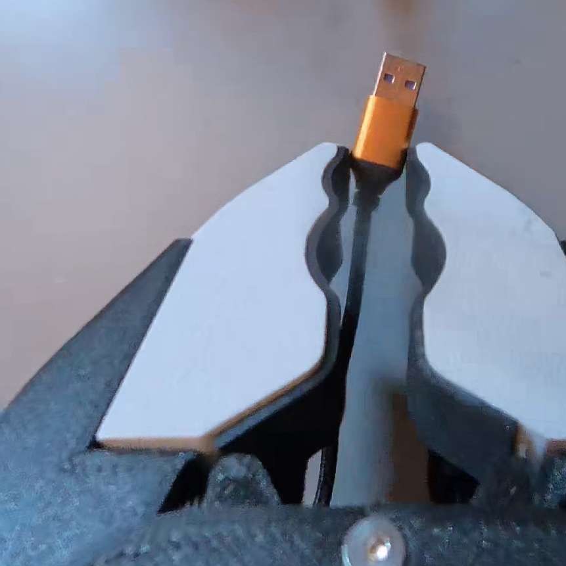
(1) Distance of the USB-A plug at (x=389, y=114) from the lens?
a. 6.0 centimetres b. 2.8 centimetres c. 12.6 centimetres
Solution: c
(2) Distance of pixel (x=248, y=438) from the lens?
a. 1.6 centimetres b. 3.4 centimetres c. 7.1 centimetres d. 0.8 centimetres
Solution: c
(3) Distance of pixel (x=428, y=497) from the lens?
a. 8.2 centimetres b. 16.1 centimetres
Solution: b
